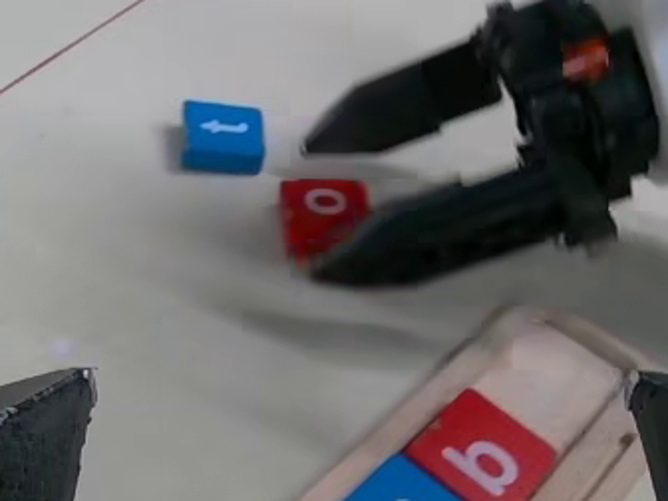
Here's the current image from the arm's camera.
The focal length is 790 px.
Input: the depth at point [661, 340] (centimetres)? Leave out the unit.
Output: 25.5
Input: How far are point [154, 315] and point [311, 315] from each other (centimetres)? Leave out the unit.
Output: 4.6
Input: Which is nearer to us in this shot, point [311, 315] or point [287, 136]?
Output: point [311, 315]
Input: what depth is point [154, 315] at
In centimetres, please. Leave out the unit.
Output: 22.4
